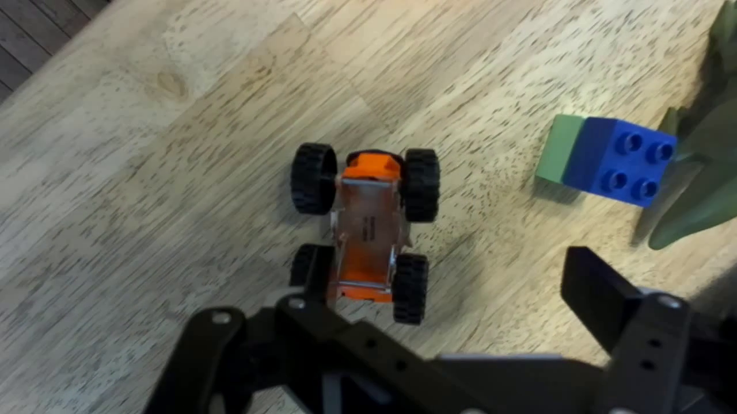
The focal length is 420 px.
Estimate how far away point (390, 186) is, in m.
0.16
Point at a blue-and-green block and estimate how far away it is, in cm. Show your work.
Pixel: (610, 155)
Edges: (595, 194), (617, 119)
Apparent size = sqrt((617 - 595)**2 + (194 - 119)**2) = 78 px
Real size ~ 3.1 cm
Distance from the camera = focal length * real size / apparent size = 420 * 3.1 / 78 = 16.7 cm
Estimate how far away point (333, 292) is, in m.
0.15
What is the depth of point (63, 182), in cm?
16.5
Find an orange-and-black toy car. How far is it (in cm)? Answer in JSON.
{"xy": [368, 236], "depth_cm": 16.5}
